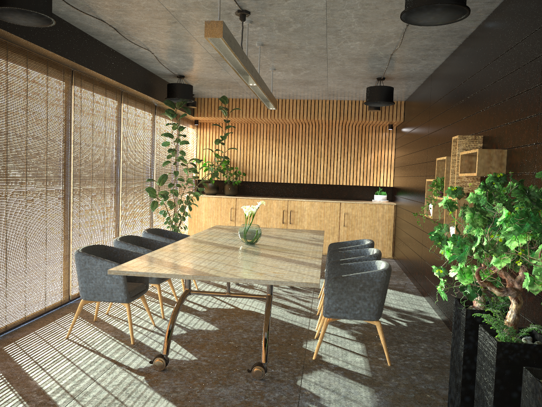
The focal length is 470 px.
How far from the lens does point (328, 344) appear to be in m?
5.05

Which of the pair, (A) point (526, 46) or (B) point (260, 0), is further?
(B) point (260, 0)

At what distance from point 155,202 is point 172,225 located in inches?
27.2

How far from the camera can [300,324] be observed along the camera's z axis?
570cm

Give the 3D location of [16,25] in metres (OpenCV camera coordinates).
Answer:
(-2.50, -1.75, 4.60)

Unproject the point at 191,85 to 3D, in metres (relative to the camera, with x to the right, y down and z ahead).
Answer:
(-1.55, -2.30, 9.12)

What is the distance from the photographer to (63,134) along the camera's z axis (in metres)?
5.93

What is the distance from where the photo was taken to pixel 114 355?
4.55 metres

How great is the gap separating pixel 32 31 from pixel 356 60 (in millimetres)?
4170

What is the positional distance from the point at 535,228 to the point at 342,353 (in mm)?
3101

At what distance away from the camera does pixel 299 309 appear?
637cm

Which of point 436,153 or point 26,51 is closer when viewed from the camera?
point 26,51

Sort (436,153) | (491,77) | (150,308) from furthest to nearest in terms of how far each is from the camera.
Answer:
(436,153) > (150,308) > (491,77)

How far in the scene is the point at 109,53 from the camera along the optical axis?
257 inches

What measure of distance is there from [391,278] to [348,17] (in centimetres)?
512

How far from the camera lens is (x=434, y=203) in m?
5.51

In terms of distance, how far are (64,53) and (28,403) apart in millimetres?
3807

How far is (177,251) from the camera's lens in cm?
509

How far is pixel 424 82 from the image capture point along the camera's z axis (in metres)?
7.95

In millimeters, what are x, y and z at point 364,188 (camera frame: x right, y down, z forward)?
(2302, -372, 11564)

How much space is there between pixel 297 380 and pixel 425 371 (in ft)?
4.14

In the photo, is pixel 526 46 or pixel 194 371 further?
pixel 194 371

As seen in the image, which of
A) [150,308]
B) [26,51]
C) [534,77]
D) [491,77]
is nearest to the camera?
[534,77]
